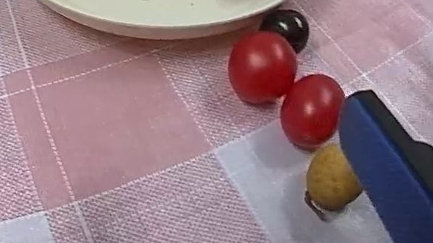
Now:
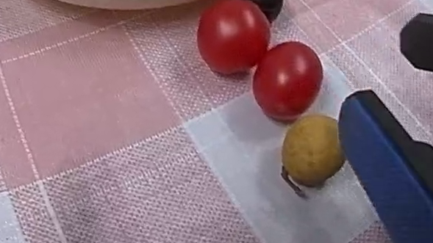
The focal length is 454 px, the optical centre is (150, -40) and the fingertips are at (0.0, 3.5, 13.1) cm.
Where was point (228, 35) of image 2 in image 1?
[257, 66]
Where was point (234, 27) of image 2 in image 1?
[263, 59]
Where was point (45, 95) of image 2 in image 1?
[80, 120]
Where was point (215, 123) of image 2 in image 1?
[244, 150]
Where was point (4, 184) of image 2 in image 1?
[40, 204]
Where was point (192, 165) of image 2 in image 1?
[222, 189]
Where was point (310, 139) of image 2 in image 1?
[334, 167]
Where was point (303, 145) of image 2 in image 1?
[327, 172]
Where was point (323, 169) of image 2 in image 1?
[346, 194]
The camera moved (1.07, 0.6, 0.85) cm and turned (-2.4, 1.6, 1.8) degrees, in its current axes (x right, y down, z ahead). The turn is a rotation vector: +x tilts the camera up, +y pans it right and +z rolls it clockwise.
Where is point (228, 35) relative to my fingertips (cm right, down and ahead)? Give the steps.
Match in image 1: (257, 66)
Lens distortion: too large to triangulate
Depth by eye ≈ 17.9 cm
Right of the camera = (x − centre x) × depth ÷ focal length = (228 − 150) × 17.9 ÷ 454 = 3.1 cm
Down from the camera = (y − centre y) × depth ÷ focal length = (35 − (-40)) × 17.9 ÷ 454 = 3.0 cm
From the fingertips = (right, down, depth) − fingertips = (3.1, 3.0, 17.9) − (0.0, 3.5, 13.1) = (3.1, -0.5, 4.8) cm
Between the fingers? no
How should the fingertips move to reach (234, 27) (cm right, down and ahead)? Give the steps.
Match in image 1: (263, 59)
Lens distortion: too large to triangulate
Depth by eye ≈ 18.0 cm
Right of the camera = (x − centre x) × depth ÷ focal length = (234 − 150) × 18.0 ÷ 454 = 3.3 cm
Down from the camera = (y − centre y) × depth ÷ focal length = (27 − (-40)) × 18.0 ÷ 454 = 2.7 cm
From the fingertips = (right, down, depth) − fingertips = (3.3, 2.7, 18.0) − (0.0, 3.5, 13.1) = (3.3, -0.8, 4.9) cm
Between the fingers? no
